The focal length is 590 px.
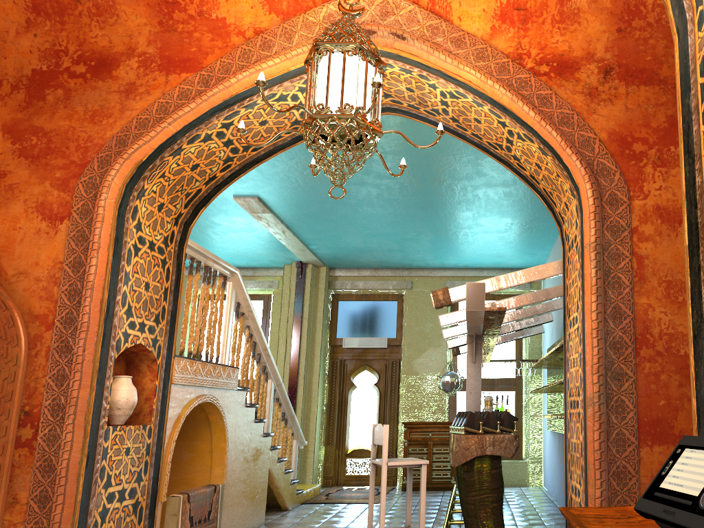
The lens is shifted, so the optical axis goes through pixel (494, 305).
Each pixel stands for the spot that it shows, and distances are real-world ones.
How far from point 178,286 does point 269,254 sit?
595 cm

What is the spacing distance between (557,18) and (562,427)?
6.00 meters

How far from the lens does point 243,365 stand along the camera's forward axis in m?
7.27

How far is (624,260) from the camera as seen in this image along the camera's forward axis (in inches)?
175

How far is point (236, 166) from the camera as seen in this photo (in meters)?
5.49

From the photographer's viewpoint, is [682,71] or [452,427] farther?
[452,427]

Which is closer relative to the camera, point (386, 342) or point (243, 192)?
point (243, 192)

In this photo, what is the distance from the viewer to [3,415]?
161 inches

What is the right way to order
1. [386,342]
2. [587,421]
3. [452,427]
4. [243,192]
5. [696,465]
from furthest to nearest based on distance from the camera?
[386,342] > [243,192] > [452,427] > [587,421] > [696,465]

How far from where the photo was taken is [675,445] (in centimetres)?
423

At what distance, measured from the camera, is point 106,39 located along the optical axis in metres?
4.63

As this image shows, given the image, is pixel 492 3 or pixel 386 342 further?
pixel 386 342

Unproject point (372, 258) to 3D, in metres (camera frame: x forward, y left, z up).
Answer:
(11.53, 2.40, 0.93)

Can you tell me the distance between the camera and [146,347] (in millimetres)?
4902

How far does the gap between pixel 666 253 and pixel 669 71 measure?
1.53 m

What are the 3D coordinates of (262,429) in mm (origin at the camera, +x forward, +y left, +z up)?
(7686, 2994, -1619)

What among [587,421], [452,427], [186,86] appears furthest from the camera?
[452,427]

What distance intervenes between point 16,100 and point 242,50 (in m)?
1.76

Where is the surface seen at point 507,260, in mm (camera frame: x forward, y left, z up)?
(11688, -261, 913)

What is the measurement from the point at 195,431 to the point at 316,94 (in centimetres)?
458

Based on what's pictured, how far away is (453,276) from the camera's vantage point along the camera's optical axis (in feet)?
40.4

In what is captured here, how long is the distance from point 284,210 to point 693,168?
25.0 ft

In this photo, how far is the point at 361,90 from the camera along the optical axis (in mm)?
3496
